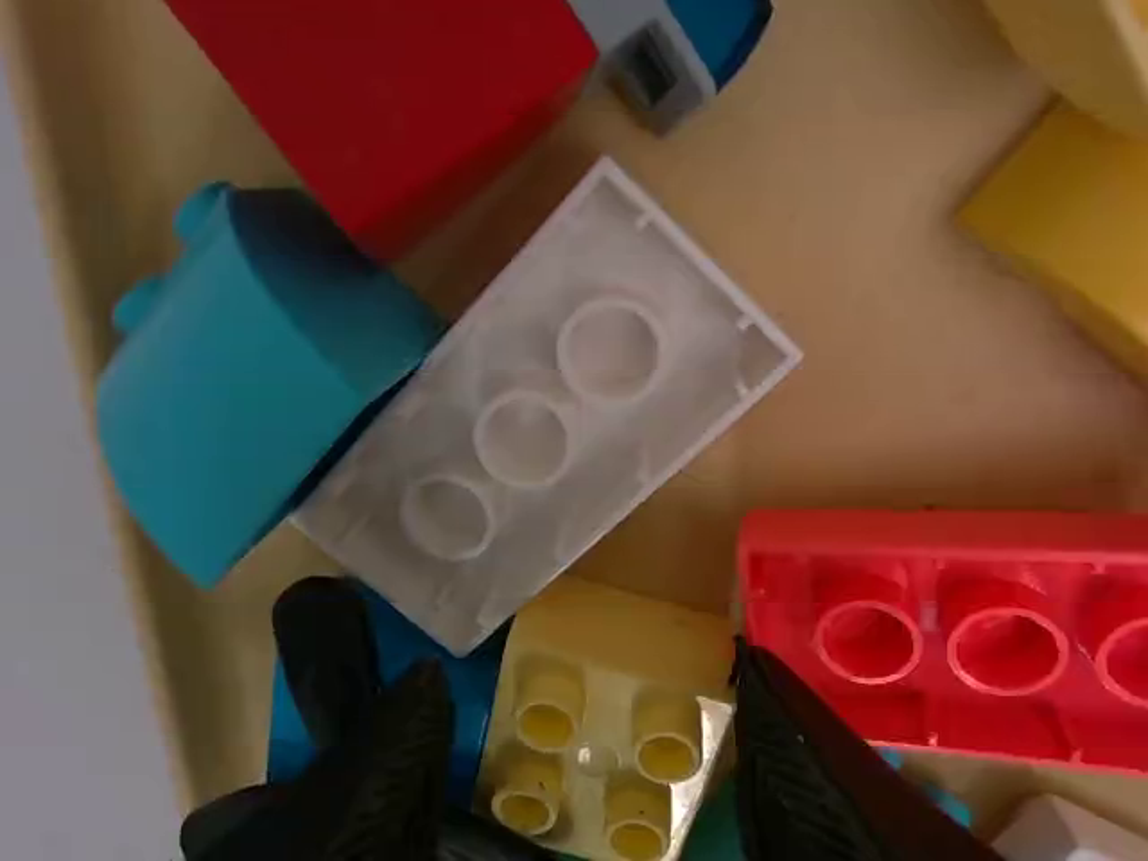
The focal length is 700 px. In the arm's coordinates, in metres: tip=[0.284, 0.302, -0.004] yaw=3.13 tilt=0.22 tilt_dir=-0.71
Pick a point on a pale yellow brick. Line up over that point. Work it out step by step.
Pale yellow brick: pixel (610, 655)
Where the gripper would land: (593, 691)
Gap right in the picture ~ 0.003 m
Gap up in the picture ~ 0.004 m
Picture right, in the arm's axes = (cos(yaw), sin(yaw)) = (cos(3.13), sin(3.13)) = (-1.000, 0.012)
Picture up, in the arm's axes = (-sin(yaw), cos(yaw)) = (-0.012, -1.000)
Move = gap right * picture right + gap up * picture up = 0.003 * (-1.000, 0.012) + 0.004 * (-0.012, -1.000) = (-0.003, -0.004) m
Goal = tip + move = (0.284, 0.302) + (-0.003, -0.004) = (0.281, 0.298) m
Length of the move = sqrt((-0.003)**2 + (-0.004)**2) = 0.005 m
Lined up before the move (within 0.02 m)? 0.005 < 0.02, so yes
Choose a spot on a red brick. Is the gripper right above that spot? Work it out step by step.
Red brick: pixel (951, 628)
Where the gripper would land: (593, 691)
Gap right in the picture ~ 0.046 m
Gap up in the picture ~ 0.012 m
Picture right, in the arm's axes = (cos(yaw), sin(yaw)) = (cos(3.13), sin(3.13)) = (-1.000, 0.012)
Picture up, in the arm's axes = (-sin(yaw), cos(yaw)) = (-0.012, -1.000)
Move = gap right * picture right + gap up * picture up = 0.046 * (-1.000, 0.012) + 0.012 * (-0.012, -1.000) = (-0.046, -0.011) m
Goal = tip + move = (0.284, 0.302) + (-0.046, -0.011) = (0.238, 0.291) m
Length of the move = sqrt((-0.046)**2 + (-0.011)**2) = 0.047 m
Lined up (within 0.02 m)? 0.047 >= 0.02, so no
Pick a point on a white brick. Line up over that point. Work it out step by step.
White brick: pixel (547, 404)
Where the gripper would land: (593, 691)
Gap right in the picture ~ -0.005 m
Gap up in the picture ~ 0.039 m
Picture right, in the arm's axes = (cos(yaw), sin(yaw)) = (cos(3.13), sin(3.13)) = (-1.000, 0.012)
Picture up, in the arm's axes = (-sin(yaw), cos(yaw)) = (-0.012, -1.000)
Move = gap right * picture right + gap up * picture up = -0.005 * (-1.000, 0.012) + 0.039 * (-0.012, -1.000) = (0.005, -0.039) m
Goal = tip + move = (0.284, 0.302) + (0.005, -0.039) = (0.289, 0.263) m
Length of the move = sqrt(0.005**2 + (-0.039)**2) = 0.039 m
Lined up before the move (within 0.02 m)? 0.039 >= 0.02, so no
